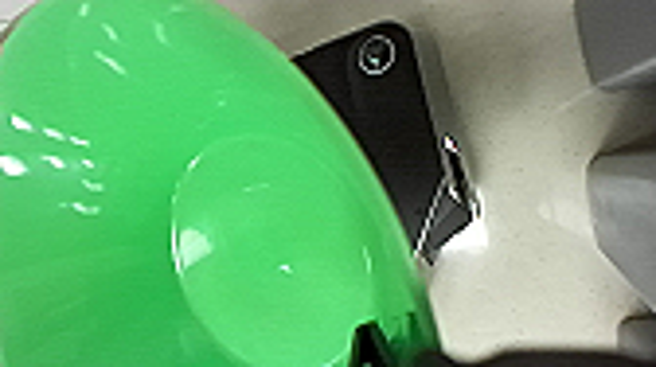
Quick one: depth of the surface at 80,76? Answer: Roughly 15.5 cm from the viewpoint.
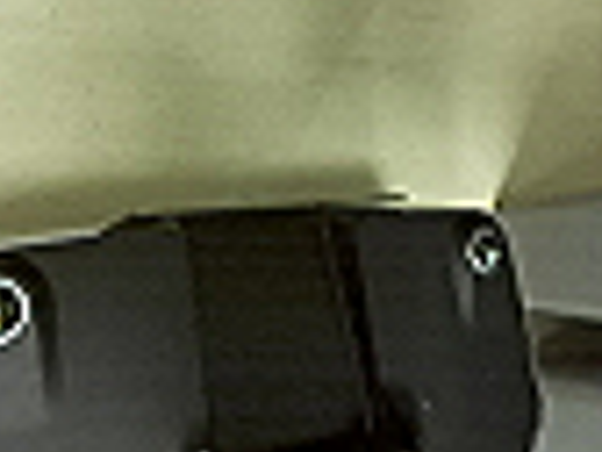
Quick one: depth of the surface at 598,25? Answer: Roughly 136.7 cm from the viewpoint.
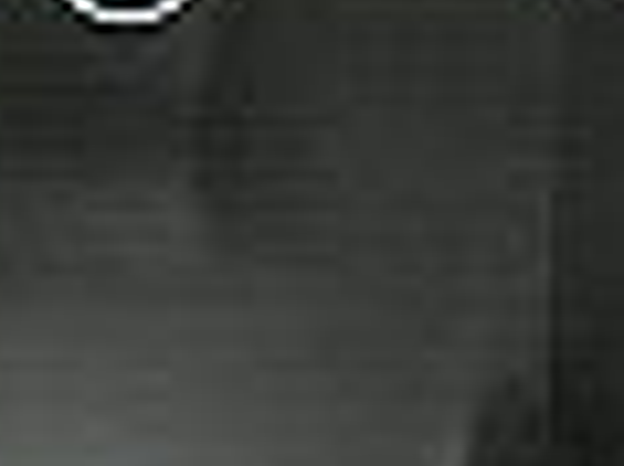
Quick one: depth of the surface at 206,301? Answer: Roughly 31.8 cm from the viewpoint.
